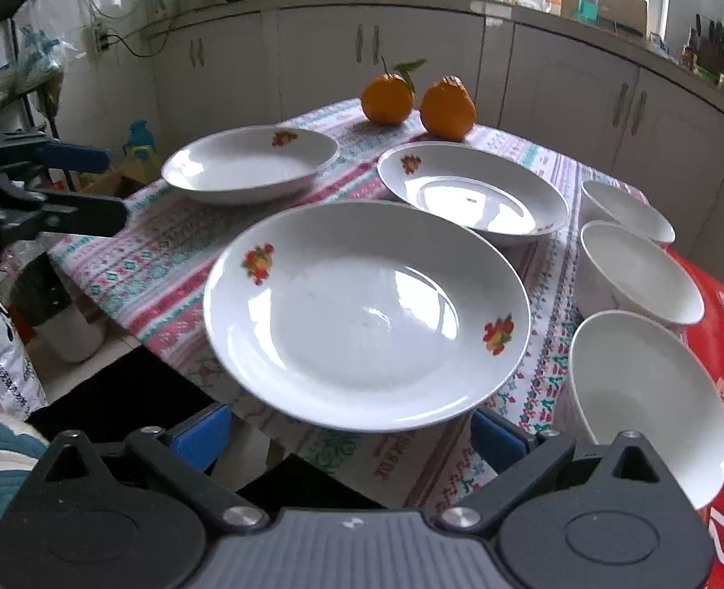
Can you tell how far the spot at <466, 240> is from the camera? 244 millimeters
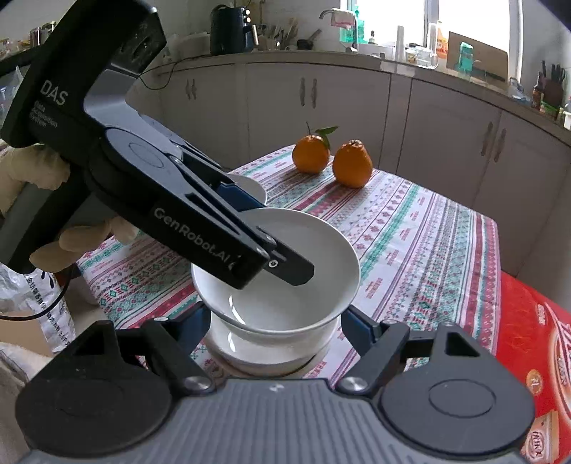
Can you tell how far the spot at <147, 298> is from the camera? 292 millimeters
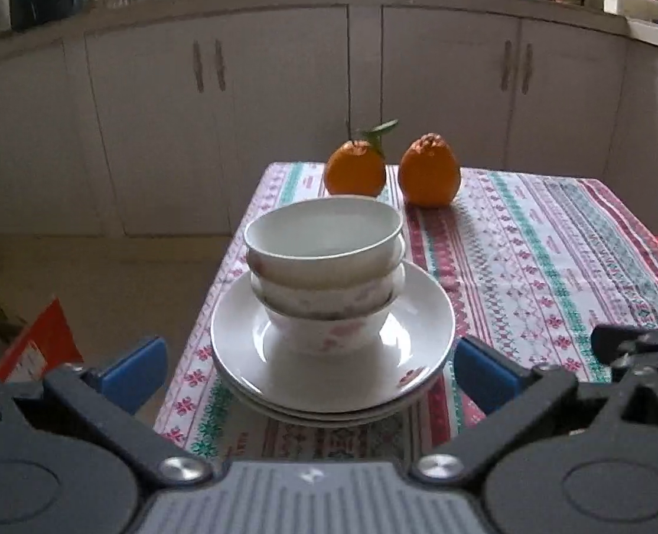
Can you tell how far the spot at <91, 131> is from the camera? 1142 millimeters
